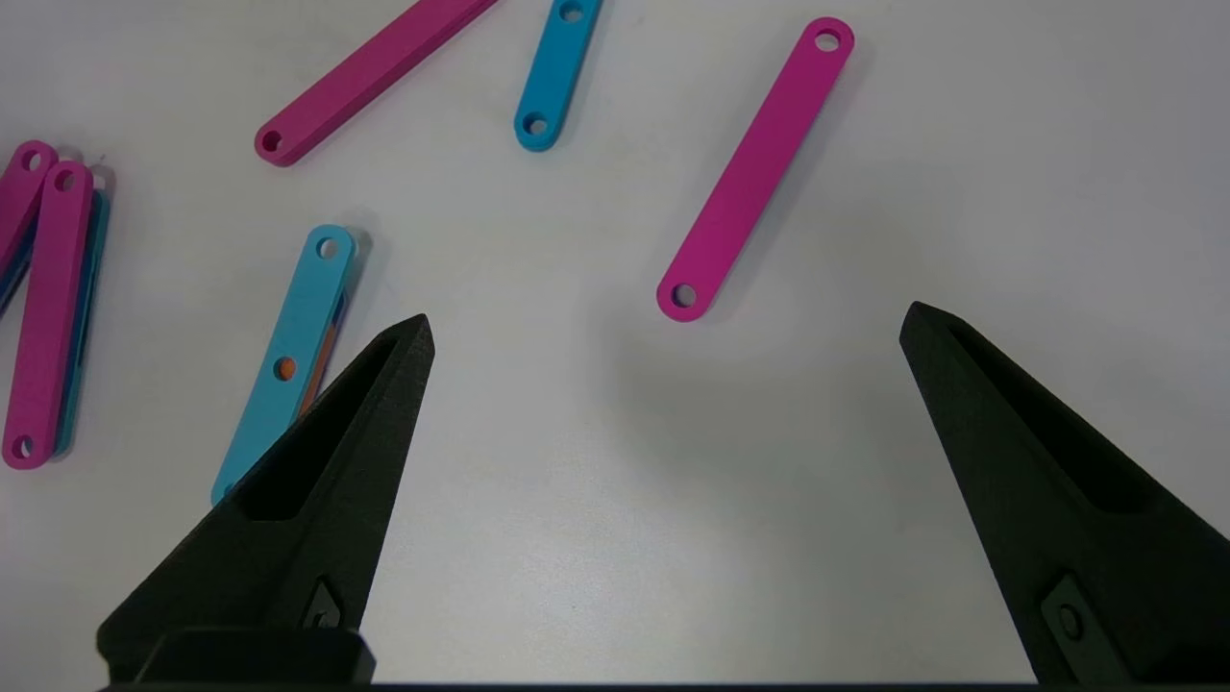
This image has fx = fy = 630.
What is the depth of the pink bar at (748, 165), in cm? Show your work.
Physical span ≈ 2.0 cm
Opposite edges: (732, 156), (778, 182)
Span in the image = √((778 − 732)² + (182 − 156)²) = 53 px
Depth = focal length × physical span / span in the image = 630 × 2.0 / 53 = 23.8 cm
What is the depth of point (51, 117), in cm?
28.3
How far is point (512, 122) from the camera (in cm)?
25.7
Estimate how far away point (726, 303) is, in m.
0.24
